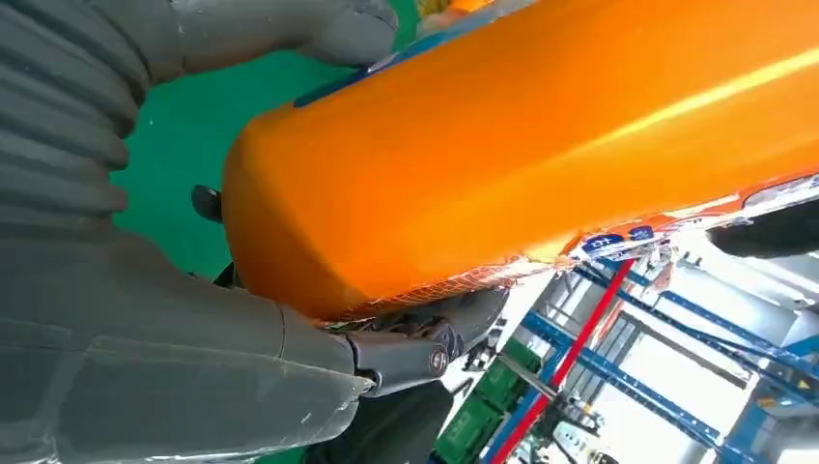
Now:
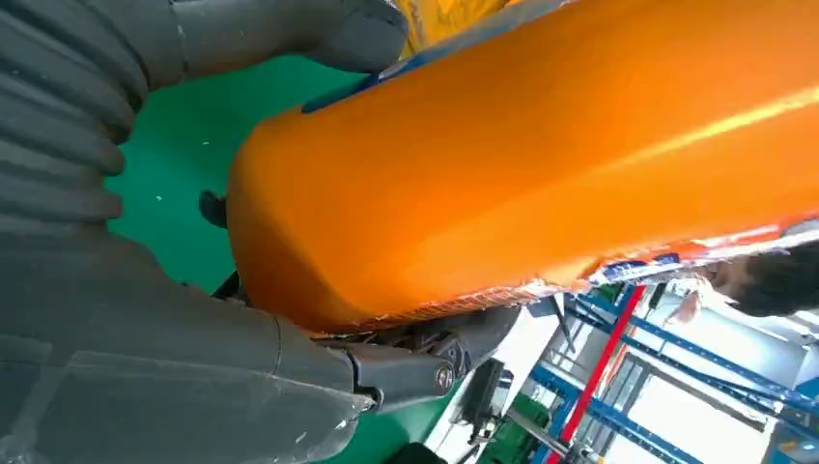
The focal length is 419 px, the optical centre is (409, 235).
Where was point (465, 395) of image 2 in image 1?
hidden
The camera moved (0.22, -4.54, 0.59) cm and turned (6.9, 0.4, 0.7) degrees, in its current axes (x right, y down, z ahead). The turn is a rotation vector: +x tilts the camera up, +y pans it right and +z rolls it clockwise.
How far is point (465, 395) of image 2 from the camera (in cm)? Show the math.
Same point in image 1: hidden, so can't triangulate
Depth by eye ≈ 81.2 cm
